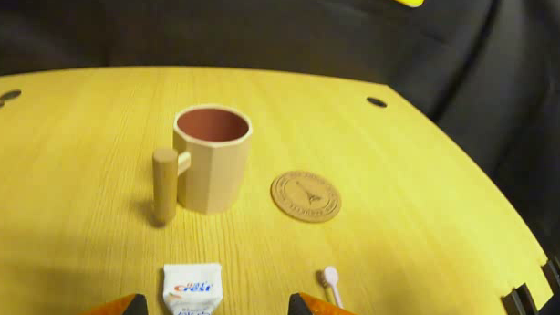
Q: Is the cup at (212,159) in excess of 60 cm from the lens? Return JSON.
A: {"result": false}
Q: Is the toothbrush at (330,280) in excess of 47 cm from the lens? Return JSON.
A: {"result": false}
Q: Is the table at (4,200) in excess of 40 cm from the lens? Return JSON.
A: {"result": false}
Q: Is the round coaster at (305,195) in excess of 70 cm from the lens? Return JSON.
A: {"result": false}
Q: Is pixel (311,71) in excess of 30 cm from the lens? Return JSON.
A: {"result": true}
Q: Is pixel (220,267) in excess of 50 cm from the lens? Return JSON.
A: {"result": false}
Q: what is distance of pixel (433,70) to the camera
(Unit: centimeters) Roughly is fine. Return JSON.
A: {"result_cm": 75}
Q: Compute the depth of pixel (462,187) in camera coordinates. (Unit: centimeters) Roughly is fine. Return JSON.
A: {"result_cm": 47}
